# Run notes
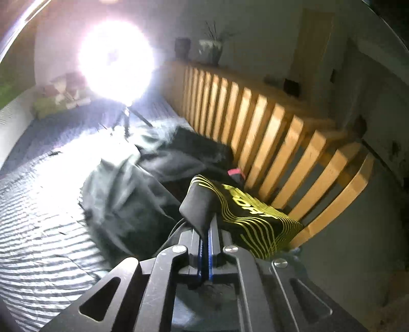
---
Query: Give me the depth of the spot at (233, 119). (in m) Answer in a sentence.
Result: The range from the camera to the spot at (233, 119) is 0.369m.
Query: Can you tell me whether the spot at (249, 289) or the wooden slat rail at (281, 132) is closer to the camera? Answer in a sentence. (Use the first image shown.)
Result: In the comparison between the spot at (249, 289) and the wooden slat rail at (281, 132), the closer to the camera is the spot at (249, 289).
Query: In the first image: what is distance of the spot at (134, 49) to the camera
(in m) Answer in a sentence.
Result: The image puts the spot at (134, 49) at a depth of 0.354m.
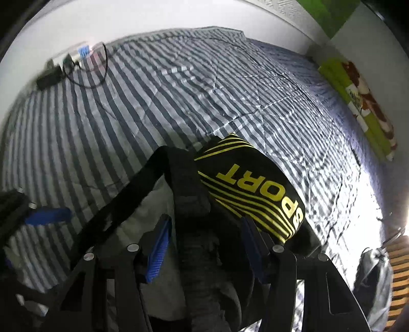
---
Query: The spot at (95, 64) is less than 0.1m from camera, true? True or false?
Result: False
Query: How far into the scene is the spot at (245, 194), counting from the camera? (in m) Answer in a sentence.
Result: The spot at (245, 194) is at a depth of 0.157m.
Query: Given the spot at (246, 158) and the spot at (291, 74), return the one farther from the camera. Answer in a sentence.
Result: In this photo, of the spot at (246, 158) and the spot at (291, 74), the more distant one is the spot at (291, 74).
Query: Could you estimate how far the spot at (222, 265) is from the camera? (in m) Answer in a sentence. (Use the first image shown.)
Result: Along the camera's viewing axis, the spot at (222, 265) is 0.071m out.
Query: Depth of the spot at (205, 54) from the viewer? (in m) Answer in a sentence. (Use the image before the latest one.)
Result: The spot at (205, 54) sits 0.540m from the camera.
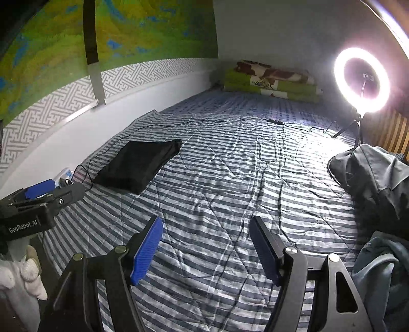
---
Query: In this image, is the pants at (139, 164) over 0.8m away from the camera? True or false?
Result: False
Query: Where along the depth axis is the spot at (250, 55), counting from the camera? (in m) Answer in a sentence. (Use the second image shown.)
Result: The scene depth at the spot at (250, 55) is 0.401m.
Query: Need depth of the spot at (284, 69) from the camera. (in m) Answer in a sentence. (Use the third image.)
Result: The z-distance from the camera to the spot at (284, 69) is 1.071m.
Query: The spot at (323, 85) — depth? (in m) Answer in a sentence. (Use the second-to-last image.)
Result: The range from the camera to the spot at (323, 85) is 0.620m.
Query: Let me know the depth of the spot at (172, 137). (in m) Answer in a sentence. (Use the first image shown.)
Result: Along the camera's viewing axis, the spot at (172, 137) is 0.354m out.
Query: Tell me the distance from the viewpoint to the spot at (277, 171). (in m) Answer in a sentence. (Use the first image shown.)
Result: The spot at (277, 171) is at a depth of 0.297m.
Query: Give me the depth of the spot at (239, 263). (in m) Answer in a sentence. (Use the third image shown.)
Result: The spot at (239, 263) lies at roughly 0.235m from the camera.
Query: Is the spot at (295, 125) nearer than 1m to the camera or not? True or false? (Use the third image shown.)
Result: True
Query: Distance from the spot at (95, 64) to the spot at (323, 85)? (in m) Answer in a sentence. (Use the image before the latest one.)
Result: The real-world distance between the spot at (323, 85) and the spot at (95, 64) is approximately 1.077m.
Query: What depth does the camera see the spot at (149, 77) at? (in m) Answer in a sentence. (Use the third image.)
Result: The camera's distance to the spot at (149, 77) comes out to 0.720m.
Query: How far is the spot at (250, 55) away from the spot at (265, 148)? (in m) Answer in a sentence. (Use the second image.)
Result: The spot at (250, 55) and the spot at (265, 148) are 0.400m apart.
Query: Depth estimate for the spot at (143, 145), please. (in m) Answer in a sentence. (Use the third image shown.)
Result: The scene depth at the spot at (143, 145) is 0.534m.
